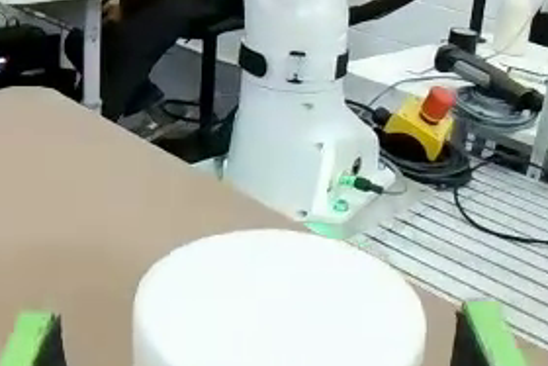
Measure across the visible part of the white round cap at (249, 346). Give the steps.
True size ≈ 4.8 cm
Endpoints: (134, 346), (423, 346)
Apparent size = 423 - 134 = 289 px
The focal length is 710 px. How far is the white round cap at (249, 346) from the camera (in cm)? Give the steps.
Depth = focal length × true size / apparent size = 710 × 4.8 / 289 = 11.8 cm
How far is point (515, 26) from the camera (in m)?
1.408
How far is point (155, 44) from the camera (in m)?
2.343
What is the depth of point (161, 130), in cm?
283.3
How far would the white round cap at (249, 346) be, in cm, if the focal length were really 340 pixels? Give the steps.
Depth = focal length × true size / apparent size = 340 × 4.8 / 289 = 5.6 cm
